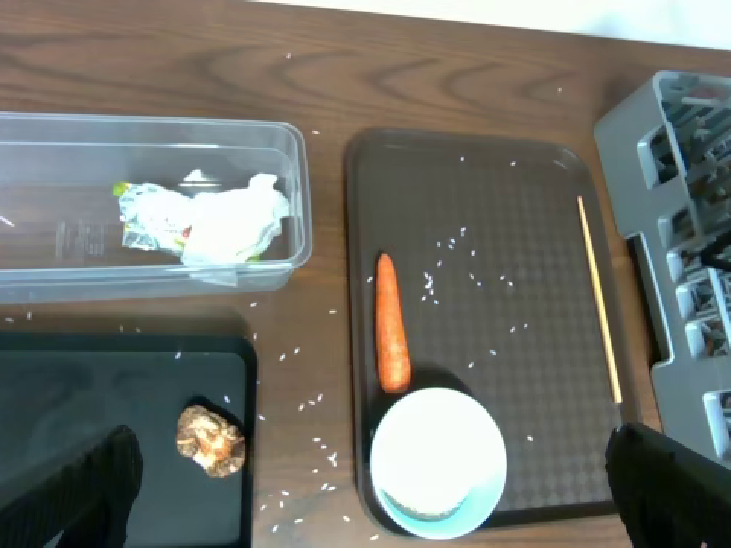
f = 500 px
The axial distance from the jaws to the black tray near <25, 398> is 9.6 in.
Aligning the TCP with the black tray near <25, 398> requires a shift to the left.
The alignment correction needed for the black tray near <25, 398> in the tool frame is 11.4 in to the left and 7.7 in down.
